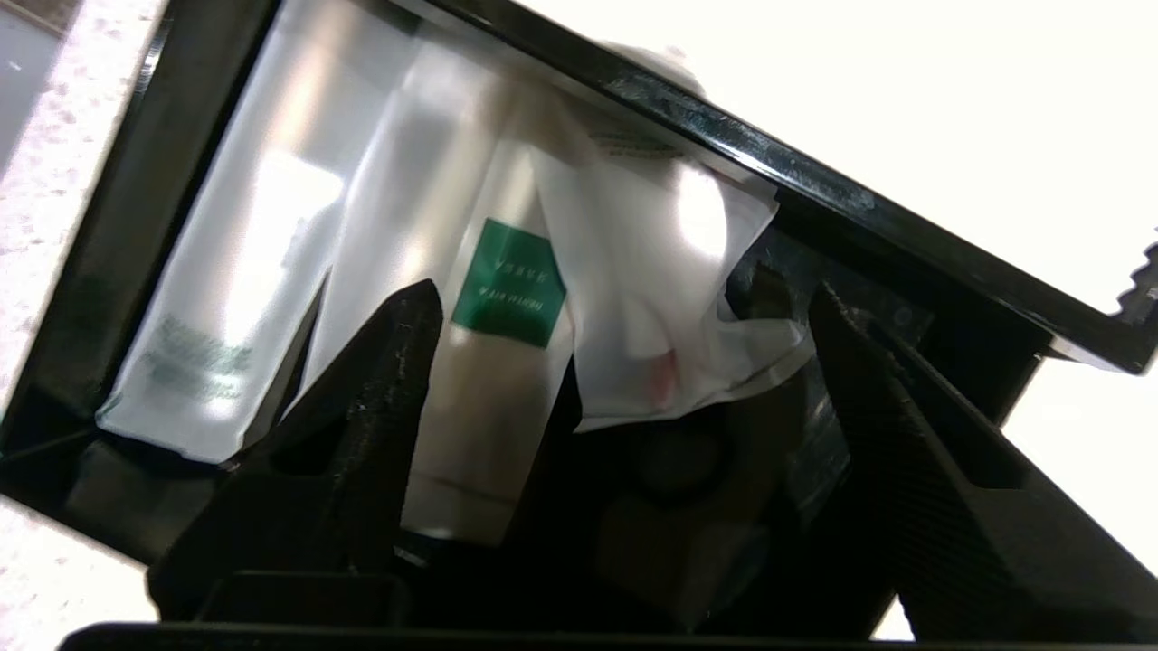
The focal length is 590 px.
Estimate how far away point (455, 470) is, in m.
0.160
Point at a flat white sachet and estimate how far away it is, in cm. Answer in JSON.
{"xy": [227, 271], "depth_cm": 15.1}
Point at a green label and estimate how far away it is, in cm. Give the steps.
Position in the image: (509, 283)
Opposite edges: (497, 335), (534, 235)
Apparent span = sqrt((534 - 497)**2 + (335 - 235)**2) = 107 px
Real span ~ 2.7 cm
Depth = focal length * real span / apparent span = 590 * 2.7 / 107 = 14.9 cm
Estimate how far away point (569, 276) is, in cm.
14.9
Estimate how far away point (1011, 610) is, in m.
0.068
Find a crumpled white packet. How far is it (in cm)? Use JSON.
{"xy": [651, 263], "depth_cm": 14.0}
